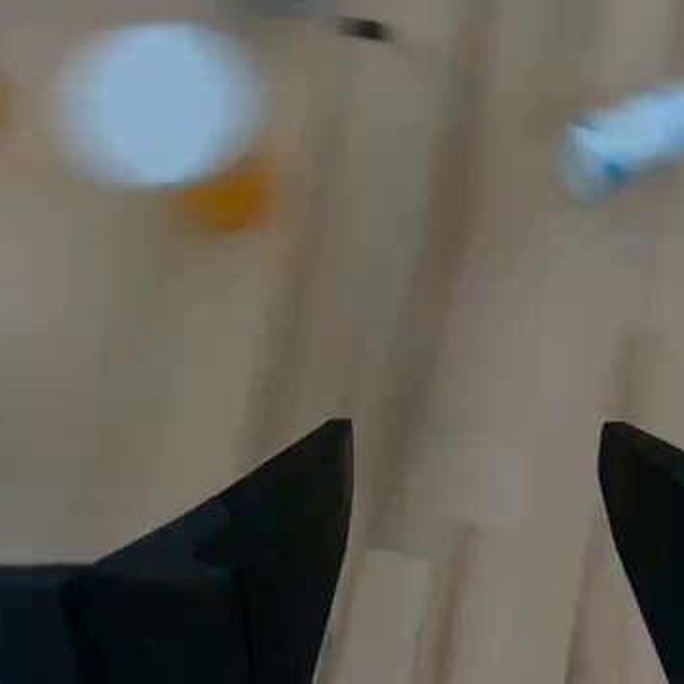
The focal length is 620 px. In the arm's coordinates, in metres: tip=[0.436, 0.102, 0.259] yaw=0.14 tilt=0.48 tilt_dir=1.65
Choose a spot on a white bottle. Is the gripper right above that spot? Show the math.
White bottle: at (645, 133)
Going straight down, the gripper lands at: (435, 436)
Error right in the image ~ 0.115 m
Error up in the image ~ 0.168 m
Image right, in the arm's axes = (cos(yaw), sin(yaw)) = (cos(0.14), sin(0.14)) = (0.990, 0.140)
Image up, in the arm's axes = (-sin(yaw), cos(yaw)) = (-0.140, 0.990)
Move = error right * image right + error up * image up = 0.115 * (0.990, 0.140) + 0.168 * (-0.140, 0.990) = (0.090, 0.182) m
New position = tip + move = (0.436, 0.102) + (0.090, 0.182) = (0.526, 0.284) m
Length of the move = sqrt(0.090**2 + 0.182**2) = 0.203 m
Lined up (within 0.02 m)? 0.203 >= 0.02, so no
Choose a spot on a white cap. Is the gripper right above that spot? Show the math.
White cap: at (158, 107)
Going straight down, the gripper lands at: (435, 436)
Error right in the image ~ -0.082 m
Error up in the image ~ 0.089 m
Image right, in the arm's axes = (cos(yaw), sin(yaw)) = (cos(0.14), sin(0.14)) = (0.990, 0.140)
Image up, in the arm's axes = (-sin(yaw), cos(yaw)) = (-0.140, 0.990)
Move = error right * image right + error up * image up = -0.082 * (0.990, 0.140) + 0.089 * (-0.140, 0.990) = (-0.094, 0.077) m
New position = tip + move = (0.436, 0.102) + (-0.094, 0.077) = (0.342, 0.179) m
Length of the move = sqrt((-0.094)**2 + 0.077**2) = 0.122 m
Lined up (within 0.02 m)? 0.122 >= 0.02, so no
